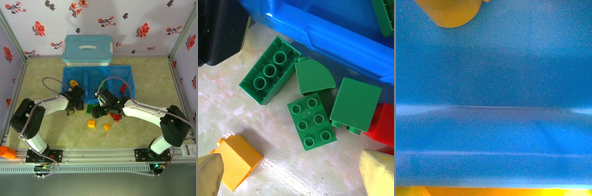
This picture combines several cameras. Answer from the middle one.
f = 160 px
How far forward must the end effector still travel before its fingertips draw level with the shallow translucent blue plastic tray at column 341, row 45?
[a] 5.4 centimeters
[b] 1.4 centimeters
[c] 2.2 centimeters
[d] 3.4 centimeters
[a]
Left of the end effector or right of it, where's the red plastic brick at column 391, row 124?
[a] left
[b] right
[b]
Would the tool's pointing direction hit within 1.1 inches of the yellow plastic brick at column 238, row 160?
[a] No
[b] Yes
[a]
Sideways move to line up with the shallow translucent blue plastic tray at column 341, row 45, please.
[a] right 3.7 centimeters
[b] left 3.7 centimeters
[a]
